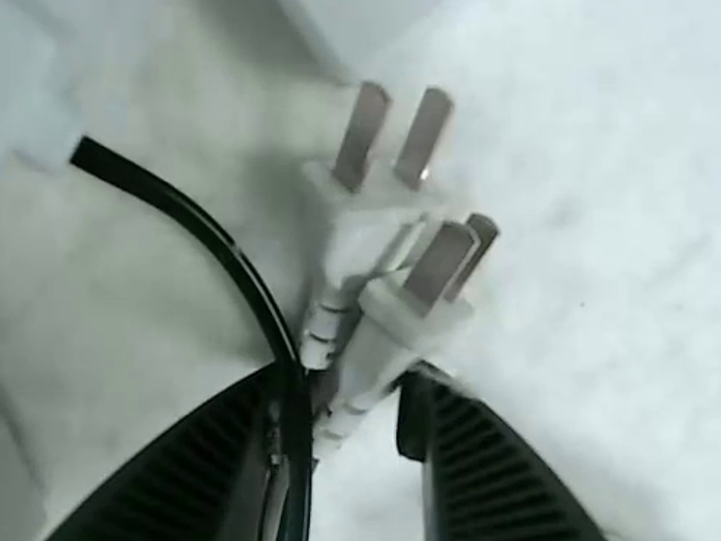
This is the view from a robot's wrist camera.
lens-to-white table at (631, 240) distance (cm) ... 11.7
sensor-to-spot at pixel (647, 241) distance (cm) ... 11.8
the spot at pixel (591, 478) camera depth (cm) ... 13.1
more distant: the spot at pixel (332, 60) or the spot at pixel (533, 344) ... spot at pixel (533, 344)
